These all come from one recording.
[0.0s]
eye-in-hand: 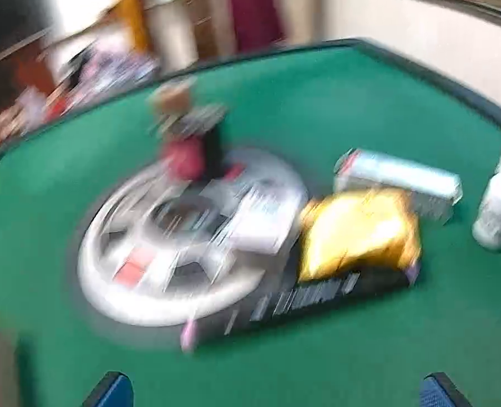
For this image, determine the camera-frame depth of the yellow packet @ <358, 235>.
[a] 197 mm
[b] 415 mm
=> a
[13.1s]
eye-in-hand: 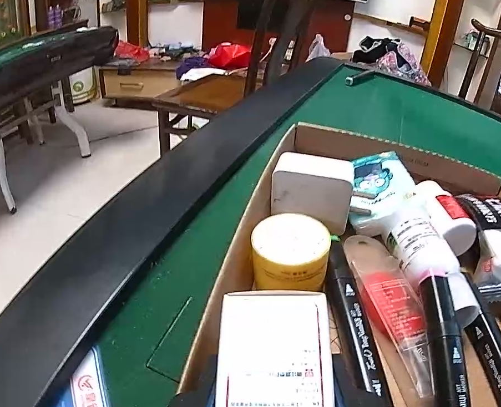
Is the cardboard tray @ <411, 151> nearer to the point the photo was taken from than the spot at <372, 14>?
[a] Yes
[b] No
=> a
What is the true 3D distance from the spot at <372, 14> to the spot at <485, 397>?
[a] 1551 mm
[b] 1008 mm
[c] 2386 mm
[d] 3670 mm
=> c
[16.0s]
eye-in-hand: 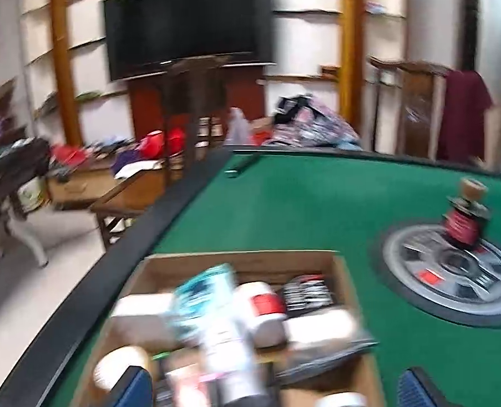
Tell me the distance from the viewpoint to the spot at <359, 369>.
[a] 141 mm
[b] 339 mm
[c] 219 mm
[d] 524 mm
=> c
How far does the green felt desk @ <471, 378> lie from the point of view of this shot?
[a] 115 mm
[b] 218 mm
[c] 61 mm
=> b
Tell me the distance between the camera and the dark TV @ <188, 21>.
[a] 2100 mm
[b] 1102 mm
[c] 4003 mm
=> a
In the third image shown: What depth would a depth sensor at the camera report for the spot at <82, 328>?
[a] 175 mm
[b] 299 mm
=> b
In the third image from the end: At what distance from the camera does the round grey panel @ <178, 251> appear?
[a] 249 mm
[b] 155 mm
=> a
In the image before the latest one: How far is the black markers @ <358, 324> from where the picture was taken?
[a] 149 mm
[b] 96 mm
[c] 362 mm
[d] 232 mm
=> a
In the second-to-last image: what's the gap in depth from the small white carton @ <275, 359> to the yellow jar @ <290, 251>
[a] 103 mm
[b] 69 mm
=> b
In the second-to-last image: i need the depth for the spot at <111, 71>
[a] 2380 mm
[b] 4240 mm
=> a
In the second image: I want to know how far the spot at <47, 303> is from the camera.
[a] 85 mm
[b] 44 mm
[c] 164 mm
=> c
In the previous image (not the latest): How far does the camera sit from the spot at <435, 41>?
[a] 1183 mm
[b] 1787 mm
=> b
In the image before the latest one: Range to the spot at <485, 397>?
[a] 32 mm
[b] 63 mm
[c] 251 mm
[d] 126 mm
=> d
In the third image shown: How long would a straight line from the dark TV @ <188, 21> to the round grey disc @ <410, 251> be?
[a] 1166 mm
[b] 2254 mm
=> b
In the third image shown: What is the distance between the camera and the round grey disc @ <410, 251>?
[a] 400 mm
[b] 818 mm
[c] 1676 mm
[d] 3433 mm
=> a
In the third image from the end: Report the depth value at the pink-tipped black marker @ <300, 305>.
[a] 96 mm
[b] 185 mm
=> b
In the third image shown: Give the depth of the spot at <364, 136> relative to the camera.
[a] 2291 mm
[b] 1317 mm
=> a
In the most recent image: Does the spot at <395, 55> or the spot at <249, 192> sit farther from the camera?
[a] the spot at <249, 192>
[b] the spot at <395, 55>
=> b
